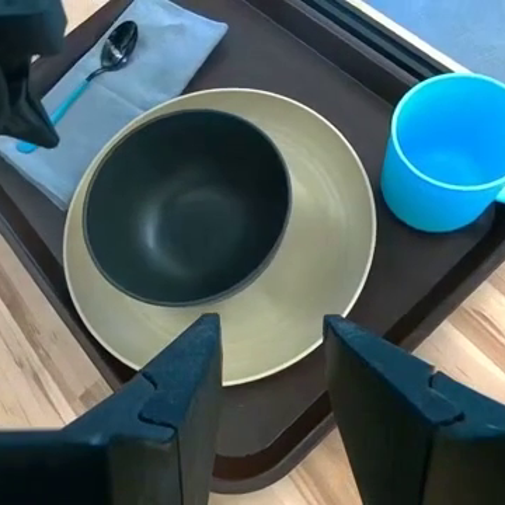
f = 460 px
If grasping right here misses the blue cup, was the gripper too far to the left or right in the camera view?
Answer: Left
The beige plate at <340, 211> gets reached by a sideways scan starting at the image centre if the scan goes which way, left or right?
Answer: Right
Where should a robot be, left or right of the blue cup, to pull it away from the side edge of the picture it's nearest?
Answer: Left
